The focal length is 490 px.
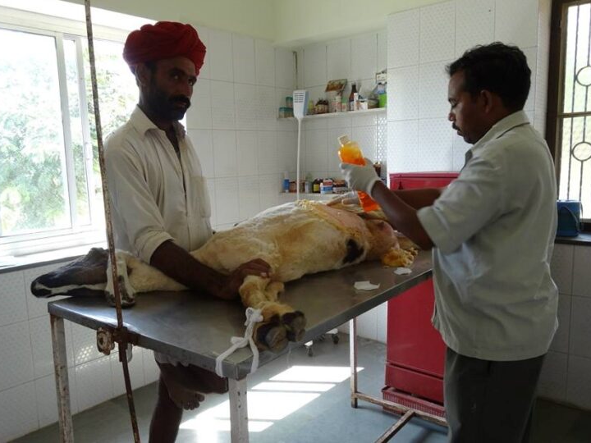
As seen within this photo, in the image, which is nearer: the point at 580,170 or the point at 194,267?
the point at 194,267

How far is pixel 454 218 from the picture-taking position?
1.18m

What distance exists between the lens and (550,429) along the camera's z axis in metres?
2.29

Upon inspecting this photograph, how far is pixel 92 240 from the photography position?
9.04 ft

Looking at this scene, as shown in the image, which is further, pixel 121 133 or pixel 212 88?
pixel 212 88

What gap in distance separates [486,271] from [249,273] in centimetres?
62

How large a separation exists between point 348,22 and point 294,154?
41.2 inches

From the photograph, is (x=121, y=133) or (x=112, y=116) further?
(x=112, y=116)

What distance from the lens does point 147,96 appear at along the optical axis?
1.53 metres

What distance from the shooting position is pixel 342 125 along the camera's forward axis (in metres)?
3.42

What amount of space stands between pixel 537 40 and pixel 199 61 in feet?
5.62

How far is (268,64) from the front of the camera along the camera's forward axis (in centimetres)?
337

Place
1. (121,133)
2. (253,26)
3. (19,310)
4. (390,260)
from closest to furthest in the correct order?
1. (121,133)
2. (390,260)
3. (19,310)
4. (253,26)

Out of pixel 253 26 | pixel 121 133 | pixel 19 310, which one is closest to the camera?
pixel 121 133

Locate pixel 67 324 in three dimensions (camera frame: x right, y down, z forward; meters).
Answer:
(-1.14, 0.52, 2.41)

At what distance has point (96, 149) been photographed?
273 centimetres

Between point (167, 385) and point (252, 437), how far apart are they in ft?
2.84

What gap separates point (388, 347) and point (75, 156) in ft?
6.56

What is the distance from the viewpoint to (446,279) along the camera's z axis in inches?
54.9

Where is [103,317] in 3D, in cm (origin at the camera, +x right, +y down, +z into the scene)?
(-49, 24, 122)

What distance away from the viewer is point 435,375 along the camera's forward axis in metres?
2.38

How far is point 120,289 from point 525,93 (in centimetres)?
122

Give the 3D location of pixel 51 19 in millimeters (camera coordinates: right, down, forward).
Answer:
(-1266, -1049, 2492)
